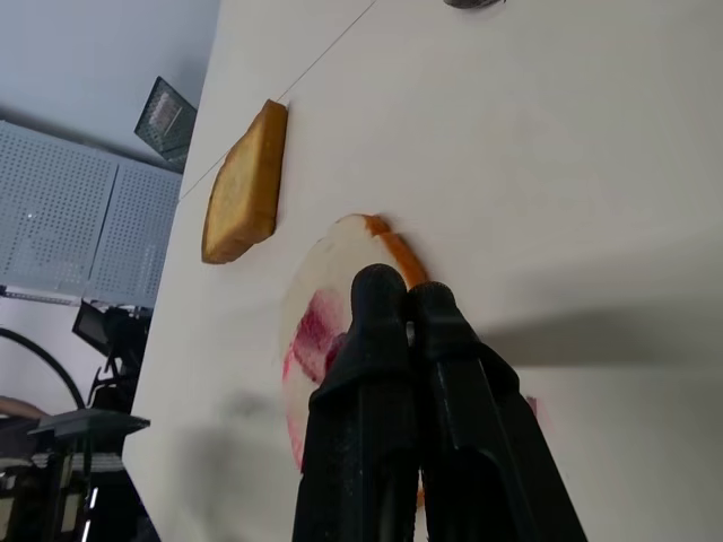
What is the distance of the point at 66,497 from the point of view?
0.847 ft

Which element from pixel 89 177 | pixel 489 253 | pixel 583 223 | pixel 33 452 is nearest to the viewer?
pixel 583 223

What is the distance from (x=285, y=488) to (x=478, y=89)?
0.213 m

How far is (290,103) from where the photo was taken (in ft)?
1.187

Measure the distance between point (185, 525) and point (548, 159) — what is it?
0.368 metres

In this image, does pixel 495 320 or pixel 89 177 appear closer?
pixel 495 320

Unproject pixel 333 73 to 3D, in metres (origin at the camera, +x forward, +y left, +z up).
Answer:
(0.301, 0.015, 0.134)

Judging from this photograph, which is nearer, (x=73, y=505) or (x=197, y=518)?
(x=73, y=505)

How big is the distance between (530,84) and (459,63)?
0.151 ft

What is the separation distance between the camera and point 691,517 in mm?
92

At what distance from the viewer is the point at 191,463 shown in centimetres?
36.8

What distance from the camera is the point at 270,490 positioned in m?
0.244

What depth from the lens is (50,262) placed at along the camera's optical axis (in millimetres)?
1283

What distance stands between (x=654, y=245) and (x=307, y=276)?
16.8 cm

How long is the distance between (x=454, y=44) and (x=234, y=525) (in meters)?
0.294

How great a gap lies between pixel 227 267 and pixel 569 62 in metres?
0.327

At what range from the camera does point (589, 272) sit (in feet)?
0.401

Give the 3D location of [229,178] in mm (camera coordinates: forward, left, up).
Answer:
(396, 112, 82)

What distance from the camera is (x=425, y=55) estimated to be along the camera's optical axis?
0.214 metres

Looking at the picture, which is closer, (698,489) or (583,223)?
(698,489)

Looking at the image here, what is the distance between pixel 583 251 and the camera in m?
0.125

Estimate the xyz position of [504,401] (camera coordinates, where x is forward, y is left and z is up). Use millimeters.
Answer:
(68, -23, -20)

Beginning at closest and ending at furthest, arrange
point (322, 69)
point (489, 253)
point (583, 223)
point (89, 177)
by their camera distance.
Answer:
point (583, 223) → point (489, 253) → point (322, 69) → point (89, 177)
